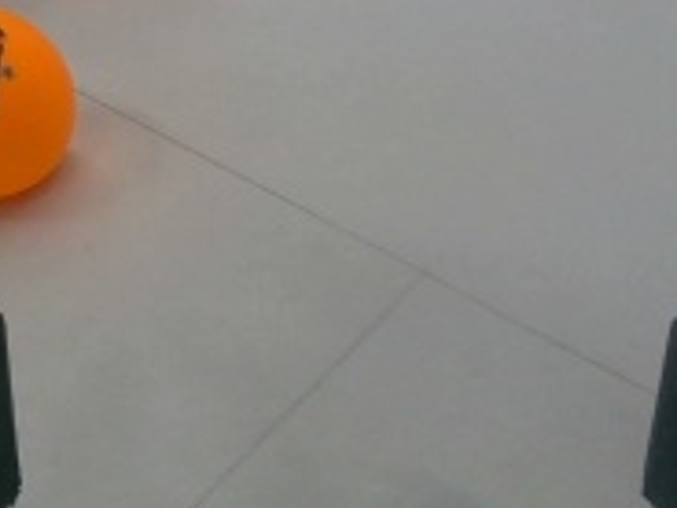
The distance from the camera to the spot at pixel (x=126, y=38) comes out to 0.224 m.
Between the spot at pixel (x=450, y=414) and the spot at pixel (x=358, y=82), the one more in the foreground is the spot at pixel (x=450, y=414).
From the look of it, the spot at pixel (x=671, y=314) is 0.154 m from the camera.
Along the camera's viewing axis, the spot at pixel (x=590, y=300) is 0.156 m out.
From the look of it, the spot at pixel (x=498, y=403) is 0.140 m from the camera.
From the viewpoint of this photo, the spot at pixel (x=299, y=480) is 0.129 m away.
